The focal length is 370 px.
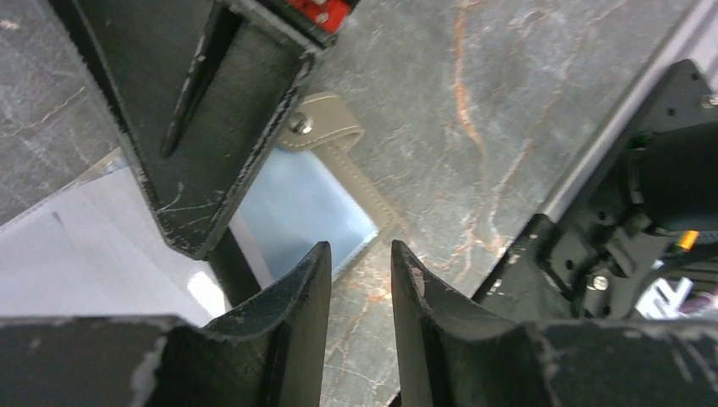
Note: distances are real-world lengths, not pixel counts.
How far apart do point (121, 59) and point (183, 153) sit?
2.7cm

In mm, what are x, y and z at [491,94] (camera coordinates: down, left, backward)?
(-63, -73, -210)

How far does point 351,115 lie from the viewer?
0.17 metres

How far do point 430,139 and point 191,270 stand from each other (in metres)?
0.13

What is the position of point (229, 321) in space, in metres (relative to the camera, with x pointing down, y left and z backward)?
(0.023, 0.027, -0.073)

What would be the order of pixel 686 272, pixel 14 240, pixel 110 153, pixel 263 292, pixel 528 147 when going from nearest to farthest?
pixel 263 292 < pixel 14 240 < pixel 110 153 < pixel 528 147 < pixel 686 272

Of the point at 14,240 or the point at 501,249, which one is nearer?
the point at 14,240

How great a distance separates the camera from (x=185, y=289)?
134 millimetres

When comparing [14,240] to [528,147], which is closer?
[14,240]

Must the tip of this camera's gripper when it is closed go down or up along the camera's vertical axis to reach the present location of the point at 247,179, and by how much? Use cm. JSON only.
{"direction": "up", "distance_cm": 2.6}

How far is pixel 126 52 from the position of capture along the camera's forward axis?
3.57 inches

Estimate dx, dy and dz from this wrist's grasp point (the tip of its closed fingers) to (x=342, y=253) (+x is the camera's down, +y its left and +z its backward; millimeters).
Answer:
(3, 8, -14)

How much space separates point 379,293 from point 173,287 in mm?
91

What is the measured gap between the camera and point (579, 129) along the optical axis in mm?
232

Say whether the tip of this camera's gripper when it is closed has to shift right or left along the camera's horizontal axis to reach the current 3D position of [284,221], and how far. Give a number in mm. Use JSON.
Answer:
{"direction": "left", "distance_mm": 32}

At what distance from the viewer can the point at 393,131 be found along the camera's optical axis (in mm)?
188

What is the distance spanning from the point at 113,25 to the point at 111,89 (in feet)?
0.05

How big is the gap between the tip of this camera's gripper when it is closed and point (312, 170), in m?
0.04

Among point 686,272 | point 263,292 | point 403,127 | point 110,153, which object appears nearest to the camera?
point 263,292

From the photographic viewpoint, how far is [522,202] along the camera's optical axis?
0.21 metres

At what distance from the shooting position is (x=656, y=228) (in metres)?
0.22

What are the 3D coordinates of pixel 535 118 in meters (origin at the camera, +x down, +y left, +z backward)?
(-0.052, -0.103, -0.220)

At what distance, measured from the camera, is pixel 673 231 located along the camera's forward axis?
222 millimetres

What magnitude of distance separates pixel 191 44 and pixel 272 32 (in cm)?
2.1

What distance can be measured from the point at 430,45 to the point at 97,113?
16.0 cm

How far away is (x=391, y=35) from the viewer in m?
0.19

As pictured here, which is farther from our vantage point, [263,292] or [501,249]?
[501,249]
